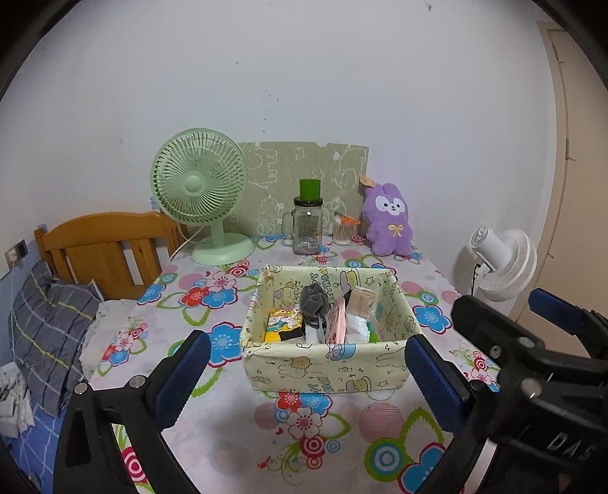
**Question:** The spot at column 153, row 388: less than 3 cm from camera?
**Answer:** no

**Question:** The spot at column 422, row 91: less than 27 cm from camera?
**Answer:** no

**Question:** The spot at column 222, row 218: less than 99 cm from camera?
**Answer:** yes

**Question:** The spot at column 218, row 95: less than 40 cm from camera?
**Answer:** no

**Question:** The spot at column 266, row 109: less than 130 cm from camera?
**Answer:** yes

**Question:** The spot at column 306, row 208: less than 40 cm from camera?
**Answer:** no

